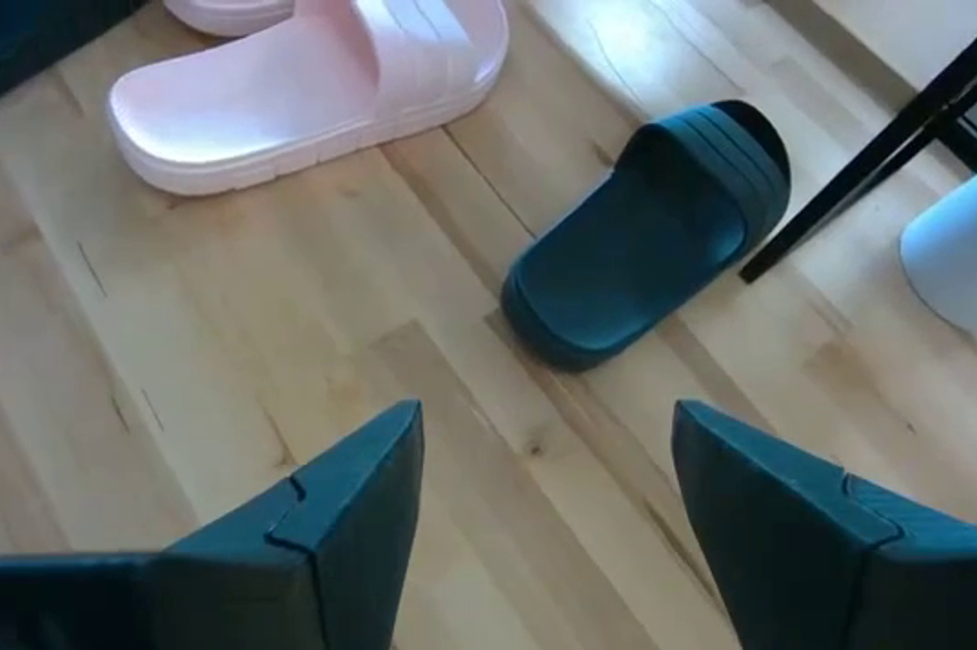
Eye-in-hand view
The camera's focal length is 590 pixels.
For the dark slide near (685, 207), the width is 0.084 meters.
